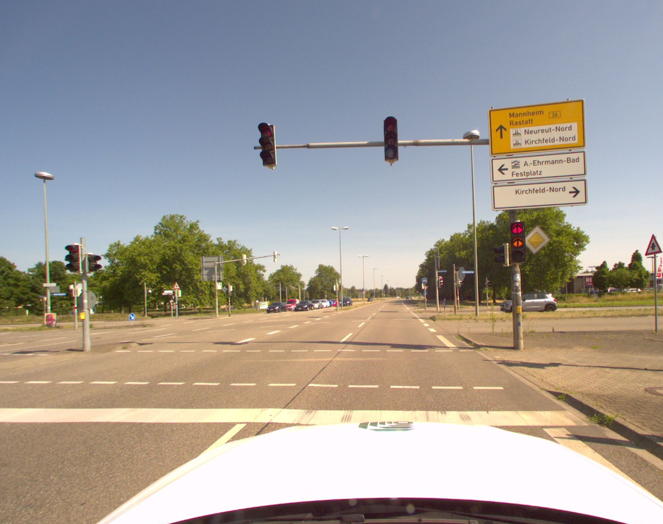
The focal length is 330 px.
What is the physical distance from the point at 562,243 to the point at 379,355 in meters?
43.0

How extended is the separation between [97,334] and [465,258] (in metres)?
53.0

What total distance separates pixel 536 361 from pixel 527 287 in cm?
4427

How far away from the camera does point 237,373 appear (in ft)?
23.1

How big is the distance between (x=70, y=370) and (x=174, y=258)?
47.6 metres

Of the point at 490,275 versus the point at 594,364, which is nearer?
the point at 594,364

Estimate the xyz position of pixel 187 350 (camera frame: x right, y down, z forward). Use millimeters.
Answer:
(-4358, 2745, 10991)

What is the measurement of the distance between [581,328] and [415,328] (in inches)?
285

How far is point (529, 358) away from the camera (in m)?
7.26

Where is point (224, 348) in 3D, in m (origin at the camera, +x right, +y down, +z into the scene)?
(-3.24, 2.70, 10.90)

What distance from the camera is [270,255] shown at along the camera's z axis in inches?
1502

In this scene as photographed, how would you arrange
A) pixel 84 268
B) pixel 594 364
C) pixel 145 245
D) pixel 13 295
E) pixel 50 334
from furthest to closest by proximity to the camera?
pixel 13 295
pixel 145 245
pixel 50 334
pixel 84 268
pixel 594 364

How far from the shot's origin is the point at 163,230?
5861 cm

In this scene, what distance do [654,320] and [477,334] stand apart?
10.9 meters

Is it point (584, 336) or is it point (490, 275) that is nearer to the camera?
point (584, 336)

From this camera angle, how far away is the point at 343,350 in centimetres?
930

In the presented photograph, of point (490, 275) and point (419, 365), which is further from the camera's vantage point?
point (490, 275)

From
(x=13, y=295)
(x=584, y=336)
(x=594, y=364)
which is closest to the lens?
(x=594, y=364)

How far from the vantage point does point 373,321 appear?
21.1m

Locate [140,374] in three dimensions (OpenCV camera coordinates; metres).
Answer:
(-3.84, 2.32, 7.36)

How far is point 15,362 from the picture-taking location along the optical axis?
10284 millimetres

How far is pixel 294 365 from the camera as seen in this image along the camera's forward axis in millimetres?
7571

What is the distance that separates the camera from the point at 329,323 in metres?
19.7
